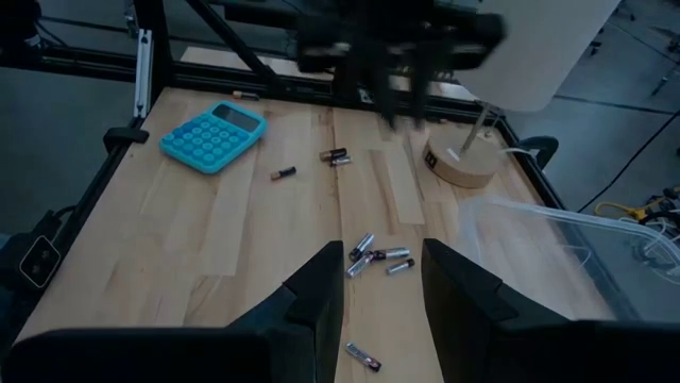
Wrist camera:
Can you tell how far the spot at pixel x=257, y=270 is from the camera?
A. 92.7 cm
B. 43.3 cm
B.

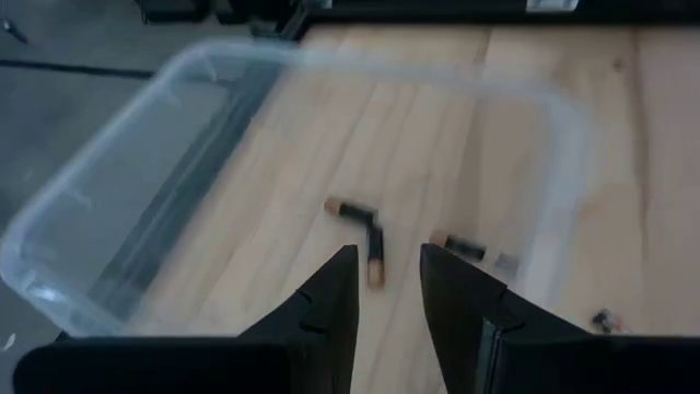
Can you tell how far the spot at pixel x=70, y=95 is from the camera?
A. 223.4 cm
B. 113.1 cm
A.

